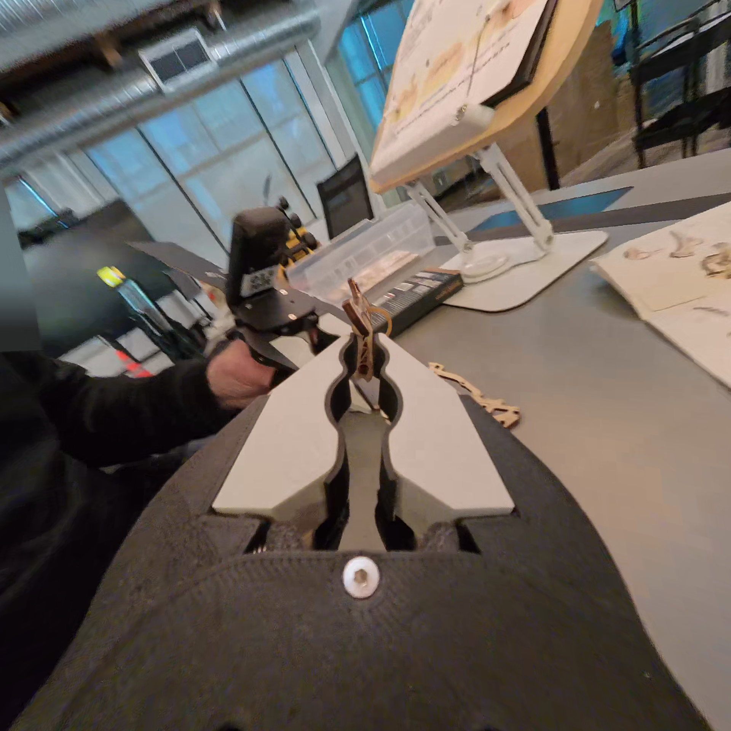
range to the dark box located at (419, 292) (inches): 16
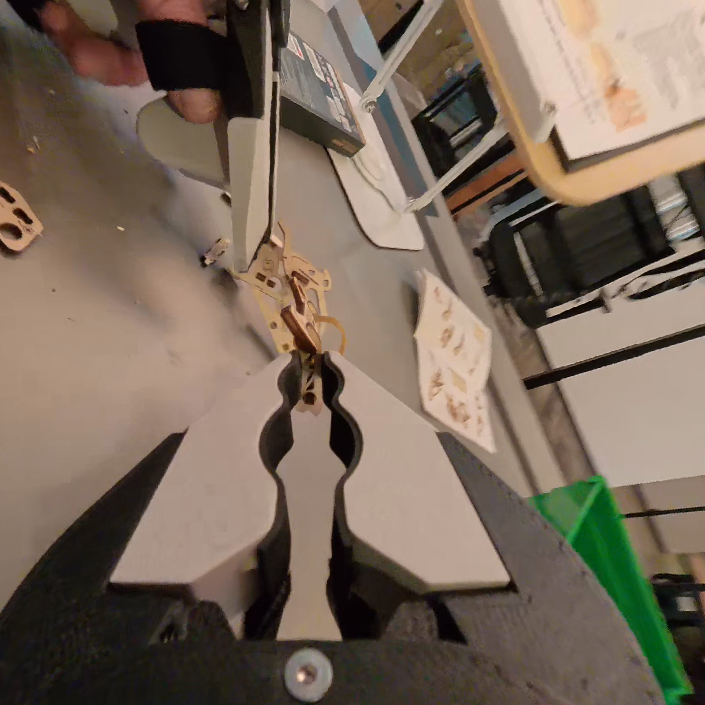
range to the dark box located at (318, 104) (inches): 16
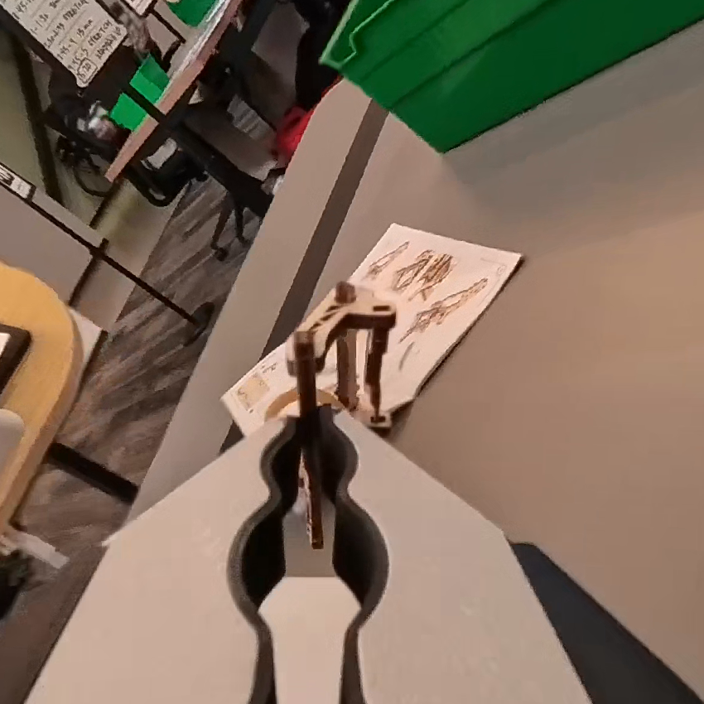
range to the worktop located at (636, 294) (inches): 11
